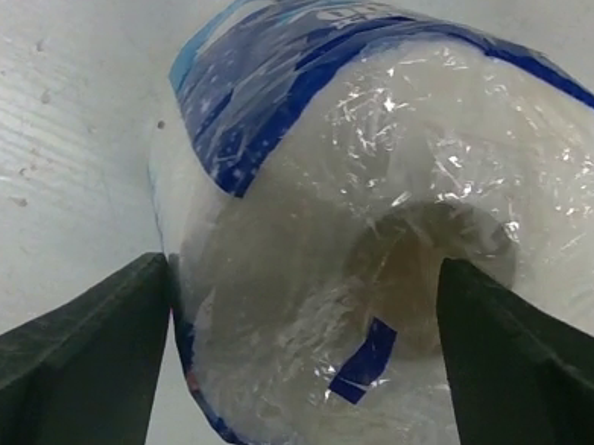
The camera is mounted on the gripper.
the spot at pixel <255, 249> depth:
12.5 cm
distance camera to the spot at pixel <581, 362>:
8.4 cm
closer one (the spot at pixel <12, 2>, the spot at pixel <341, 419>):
The spot at pixel <341, 419>
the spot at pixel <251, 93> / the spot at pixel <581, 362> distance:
7.7 cm
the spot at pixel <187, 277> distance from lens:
12.8 cm
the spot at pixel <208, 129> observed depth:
13.3 cm
